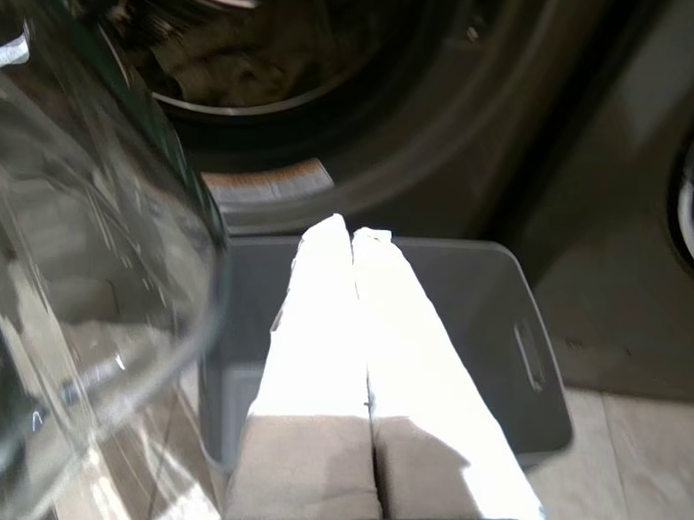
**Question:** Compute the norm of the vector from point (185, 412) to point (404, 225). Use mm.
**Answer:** Roughly 417 mm

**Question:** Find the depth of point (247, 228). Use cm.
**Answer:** Roughly 67 cm

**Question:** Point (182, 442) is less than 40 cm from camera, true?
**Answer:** No

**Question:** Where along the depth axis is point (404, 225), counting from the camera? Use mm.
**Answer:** Roughly 680 mm

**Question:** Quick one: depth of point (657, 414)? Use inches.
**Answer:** Roughly 37 in

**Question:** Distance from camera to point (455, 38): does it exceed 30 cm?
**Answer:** Yes

